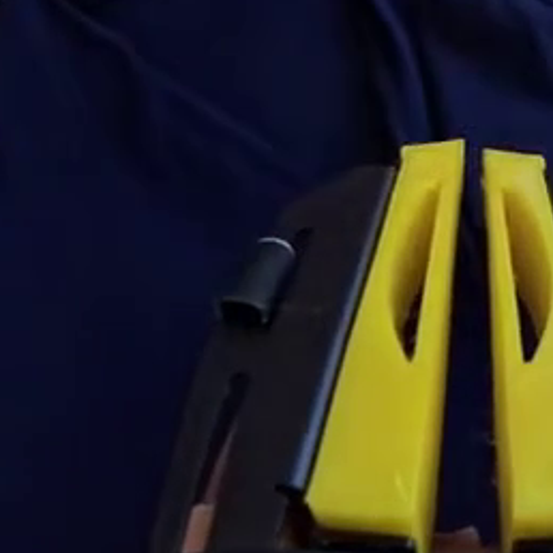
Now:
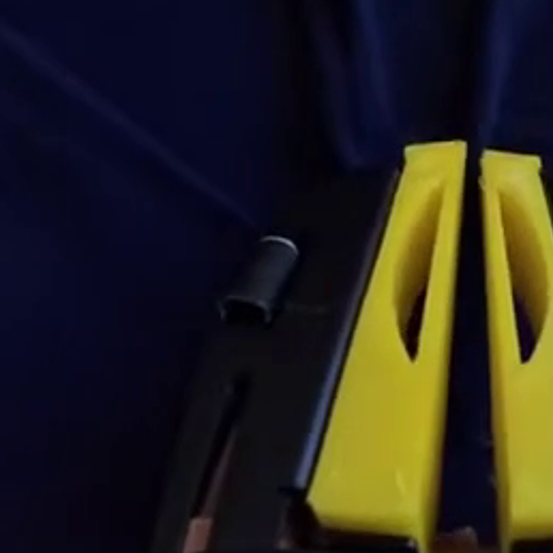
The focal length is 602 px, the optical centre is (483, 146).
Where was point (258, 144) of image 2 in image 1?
[344, 153]
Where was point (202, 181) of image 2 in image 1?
[308, 175]
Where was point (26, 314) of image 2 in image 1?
[185, 262]
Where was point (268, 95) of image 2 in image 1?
[350, 122]
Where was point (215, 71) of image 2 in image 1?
[314, 108]
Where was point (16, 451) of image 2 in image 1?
[169, 357]
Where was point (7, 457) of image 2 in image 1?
[162, 362]
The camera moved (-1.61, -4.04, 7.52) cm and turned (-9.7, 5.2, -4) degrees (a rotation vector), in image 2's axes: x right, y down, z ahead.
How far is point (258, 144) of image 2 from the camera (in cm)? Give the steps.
Match in image 1: (344, 153)
Lens distortion: too large to triangulate
Depth ≈ 15.0 cm
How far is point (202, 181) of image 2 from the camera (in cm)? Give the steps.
Match in image 1: (308, 175)
Lens distortion: too large to triangulate
Depth ≈ 14.3 cm
